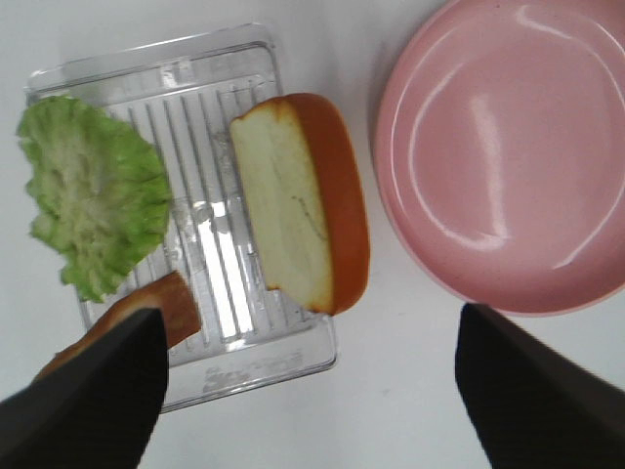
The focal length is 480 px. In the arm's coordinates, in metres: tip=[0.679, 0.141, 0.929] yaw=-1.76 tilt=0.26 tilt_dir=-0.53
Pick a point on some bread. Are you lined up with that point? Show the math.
Bread: at (299, 215)
Spot straight below the gripper: (284, 250)
Error right in the image: about 0.004 m
Error up in the image: about 0.020 m
Image right, in the arm's axes = (cos(yaw), sin(yaw)) = (cos(-1.76), sin(-1.76)) = (-0.188, -0.982)
Image up, in the arm's axes = (-sin(yaw), cos(yaw)) = (0.982, -0.188)
Move = error right * image right + error up * image up = 0.004 * (-0.188, -0.982) + 0.020 * (0.982, -0.188) = (0.019, -0.008) m
Target = tip + move = (0.679, 0.141) + (0.019, -0.008) = (0.698, 0.133) m
Length of the move = sqrt(0.019^2 + (-0.008)^2) = 0.021 m
Lined up (within 0.02 m)? 0.021 >= 0.02, so no
